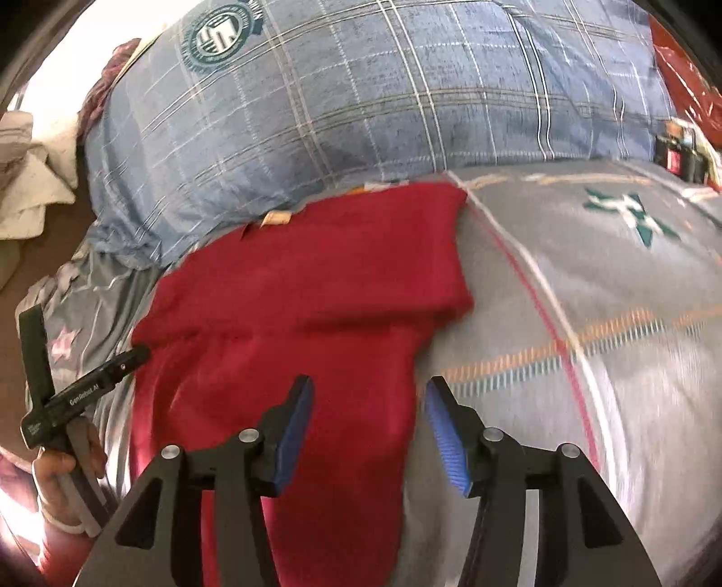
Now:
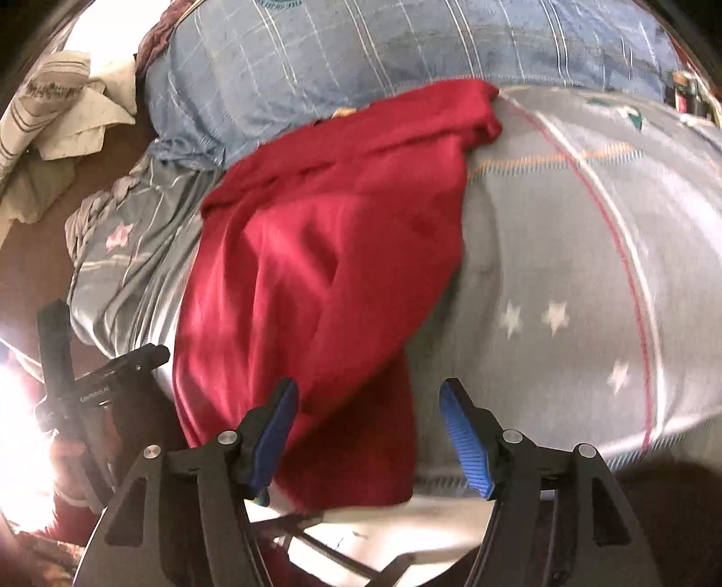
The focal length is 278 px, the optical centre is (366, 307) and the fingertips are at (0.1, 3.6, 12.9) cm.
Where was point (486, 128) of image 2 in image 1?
[452, 311]
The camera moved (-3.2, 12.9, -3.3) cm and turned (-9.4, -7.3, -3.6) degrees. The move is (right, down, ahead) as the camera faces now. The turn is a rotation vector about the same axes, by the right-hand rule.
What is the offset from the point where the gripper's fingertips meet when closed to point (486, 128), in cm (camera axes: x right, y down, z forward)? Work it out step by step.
Same point in image 1: (452, 311)
Lens distortion: too large to triangulate
Depth by eye ~ 18.0 cm
Right of the camera ~ 10.0 cm
Down from the camera ~ -15.0 cm
From the fingertips = (right, down, depth) - fingertips = (10.0, -15.0, 18.0) - (0.1, 3.6, 12.9) = (9.9, -18.6, 5.1) cm
Is that point where the fingertips would close? no
